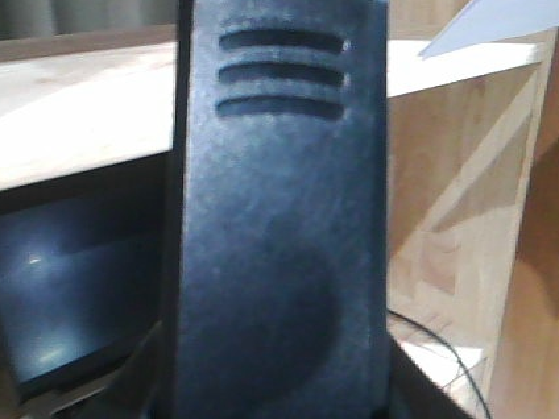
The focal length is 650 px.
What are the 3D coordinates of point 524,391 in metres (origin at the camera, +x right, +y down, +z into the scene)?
(0.327, 0.244, 0.889)

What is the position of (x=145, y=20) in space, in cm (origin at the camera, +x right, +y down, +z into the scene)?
(-15.2, -21.5, 74.1)

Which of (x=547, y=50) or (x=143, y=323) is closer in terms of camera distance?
(x=547, y=50)

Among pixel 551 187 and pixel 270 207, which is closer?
pixel 270 207

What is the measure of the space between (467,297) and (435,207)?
111 millimetres

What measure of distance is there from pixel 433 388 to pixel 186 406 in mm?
32

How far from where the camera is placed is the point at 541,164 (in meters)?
0.78

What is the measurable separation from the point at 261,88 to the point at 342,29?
0.01 m

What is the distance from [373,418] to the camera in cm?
8.1

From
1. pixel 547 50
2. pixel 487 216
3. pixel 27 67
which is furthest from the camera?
pixel 487 216

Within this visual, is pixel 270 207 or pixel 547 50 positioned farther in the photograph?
pixel 547 50

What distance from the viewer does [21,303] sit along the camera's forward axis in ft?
2.06

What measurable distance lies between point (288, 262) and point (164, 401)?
0.074 ft

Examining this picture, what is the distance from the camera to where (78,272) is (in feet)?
2.15

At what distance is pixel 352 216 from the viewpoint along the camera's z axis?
0.08 metres

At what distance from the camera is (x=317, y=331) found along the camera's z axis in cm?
8.1

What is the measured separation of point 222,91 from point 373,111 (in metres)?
0.02

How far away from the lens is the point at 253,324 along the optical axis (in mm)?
81

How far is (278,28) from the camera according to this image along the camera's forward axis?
0.09 m

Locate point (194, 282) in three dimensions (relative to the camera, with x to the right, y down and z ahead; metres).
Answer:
(-0.011, 0.009, 0.081)

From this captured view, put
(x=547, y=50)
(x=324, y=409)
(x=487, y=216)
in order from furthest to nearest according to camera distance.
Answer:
(x=487, y=216) → (x=547, y=50) → (x=324, y=409)

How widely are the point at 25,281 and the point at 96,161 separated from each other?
0.34m

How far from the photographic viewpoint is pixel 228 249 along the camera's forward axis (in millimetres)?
82
